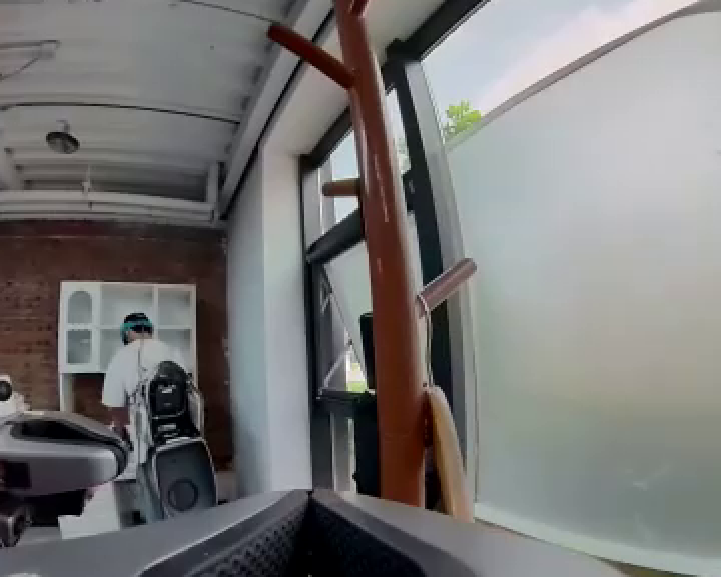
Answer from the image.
Which is nearest the camera out of the person and the spot at pixel (515, 515)? If it isn't there, say "not visible".
spot at pixel (515, 515)

How far from the camera would you say the pole at (383, 319) is? Use cm. A rough figure will do. Leave out the unit. If it isn't there, say "not visible".
21

Checking: how far is the spot at pixel (189, 363) from my camera right now? Use cm. A rough figure will do. Leave out the unit.
194

Looking at this photo, is the spot at pixel (389, 81) or the spot at pixel (241, 155) farther from where the picture was taken?
spot at pixel (241, 155)

